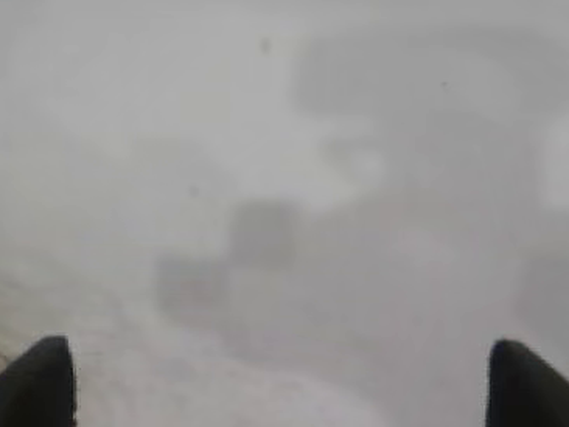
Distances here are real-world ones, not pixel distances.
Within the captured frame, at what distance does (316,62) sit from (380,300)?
0.082m

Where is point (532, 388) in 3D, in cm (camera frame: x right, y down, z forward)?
(3.2, 2.3, 10.4)

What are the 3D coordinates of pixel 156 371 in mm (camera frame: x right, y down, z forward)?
(-45, 55, 280)

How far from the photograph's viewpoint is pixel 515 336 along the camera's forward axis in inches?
10.13

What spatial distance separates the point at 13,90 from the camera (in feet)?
0.942

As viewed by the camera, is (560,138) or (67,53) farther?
(67,53)

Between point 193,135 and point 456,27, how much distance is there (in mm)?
95

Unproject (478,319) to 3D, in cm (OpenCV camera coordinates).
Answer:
(6.3, 3.4, 25.9)

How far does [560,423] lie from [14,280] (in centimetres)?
23.3

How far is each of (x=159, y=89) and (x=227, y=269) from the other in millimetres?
67

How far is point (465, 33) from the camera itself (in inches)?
10.14

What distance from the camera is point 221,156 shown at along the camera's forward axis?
0.898 feet

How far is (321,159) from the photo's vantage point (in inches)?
10.52

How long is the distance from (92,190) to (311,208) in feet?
0.259

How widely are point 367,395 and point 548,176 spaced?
92 mm

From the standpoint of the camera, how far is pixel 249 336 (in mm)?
273

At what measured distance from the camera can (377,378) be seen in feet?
0.872

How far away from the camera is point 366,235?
0.265m

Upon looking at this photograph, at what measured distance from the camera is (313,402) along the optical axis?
0.270 metres

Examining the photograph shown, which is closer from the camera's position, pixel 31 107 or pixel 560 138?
pixel 560 138
